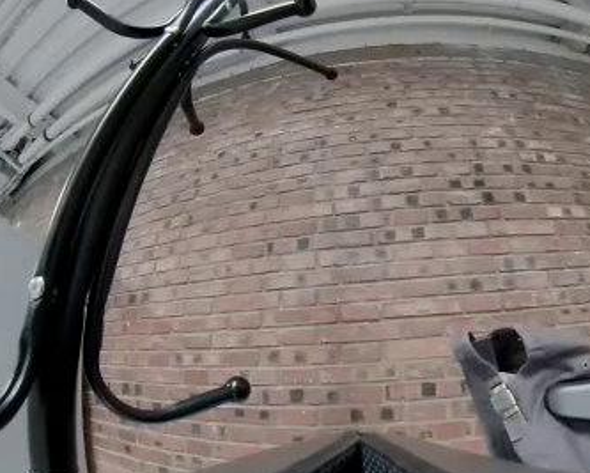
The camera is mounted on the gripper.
Prompt: How far off is the cap at pixel (527, 413) from whoever took this picture?
Response: About 128 mm.

Prompt: Give me the depth of the spot at pixel (335, 64).
Response: About 1299 mm.

Prompt: Looking at this photo, is the spot at pixel (229, 121) farther from the camera than the spot at pixel (482, 181)? Answer yes or no.
Response: Yes.

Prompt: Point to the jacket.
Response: Jacket not found.

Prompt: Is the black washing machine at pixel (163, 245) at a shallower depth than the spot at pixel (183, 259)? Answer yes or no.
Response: Can't see any black washing machine.

